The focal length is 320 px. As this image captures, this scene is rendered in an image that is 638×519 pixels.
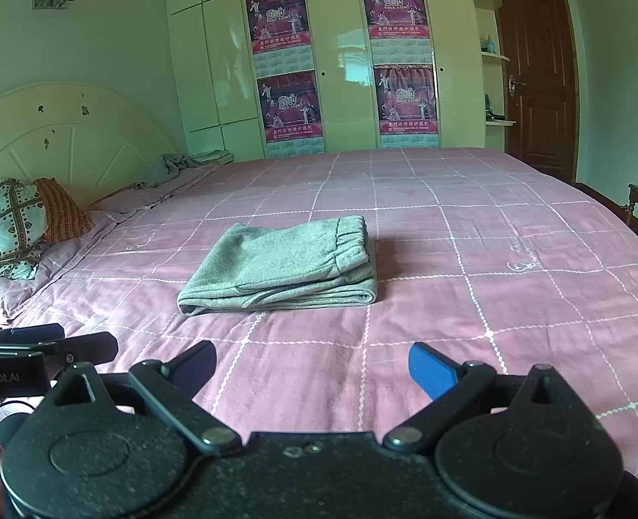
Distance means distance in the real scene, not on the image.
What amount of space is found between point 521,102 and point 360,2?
1.587 m

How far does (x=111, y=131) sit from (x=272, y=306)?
1.546 meters

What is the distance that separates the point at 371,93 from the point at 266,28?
84.0 cm

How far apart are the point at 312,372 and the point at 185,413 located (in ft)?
0.927

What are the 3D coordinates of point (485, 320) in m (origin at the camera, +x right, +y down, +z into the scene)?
(0.221, 0.078, 0.379)

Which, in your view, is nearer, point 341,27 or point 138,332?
point 138,332

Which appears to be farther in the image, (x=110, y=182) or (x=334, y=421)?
(x=110, y=182)

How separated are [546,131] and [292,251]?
2901mm

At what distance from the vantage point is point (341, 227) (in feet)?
1.721

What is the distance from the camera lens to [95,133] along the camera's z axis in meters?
1.220

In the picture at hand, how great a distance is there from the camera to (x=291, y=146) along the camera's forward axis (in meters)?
2.106

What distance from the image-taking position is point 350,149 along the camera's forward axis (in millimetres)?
2070

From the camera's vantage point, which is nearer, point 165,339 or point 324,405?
point 324,405

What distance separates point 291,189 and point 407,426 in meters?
0.990

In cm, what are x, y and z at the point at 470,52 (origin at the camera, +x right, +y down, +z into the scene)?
(99.6, -138.9, 162.7)

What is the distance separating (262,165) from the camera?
1435 millimetres

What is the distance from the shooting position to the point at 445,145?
1.972m

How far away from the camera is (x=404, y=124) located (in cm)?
194.2

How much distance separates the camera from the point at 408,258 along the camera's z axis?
549mm

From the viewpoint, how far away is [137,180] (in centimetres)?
155.3

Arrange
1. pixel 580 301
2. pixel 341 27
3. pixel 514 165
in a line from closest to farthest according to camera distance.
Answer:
pixel 580 301 < pixel 514 165 < pixel 341 27

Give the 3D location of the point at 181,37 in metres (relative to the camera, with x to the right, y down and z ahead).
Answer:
(-0.972, -1.604, 1.733)

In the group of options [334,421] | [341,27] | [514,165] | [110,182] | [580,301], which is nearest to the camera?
[334,421]
